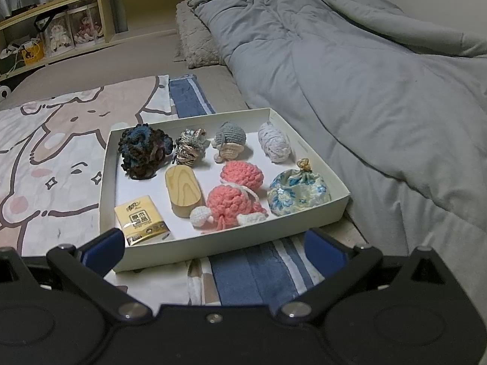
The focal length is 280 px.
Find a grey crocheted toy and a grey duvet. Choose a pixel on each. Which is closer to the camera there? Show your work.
Grey crocheted toy: pixel (230, 137), depth: about 45.5 cm
Grey duvet: pixel (403, 103), depth: about 31.9 cm
Comparison: 31.9 < 45.5
Closer: grey duvet
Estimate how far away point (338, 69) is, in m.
0.44
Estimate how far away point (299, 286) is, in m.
0.28
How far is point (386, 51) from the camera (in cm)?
45.8
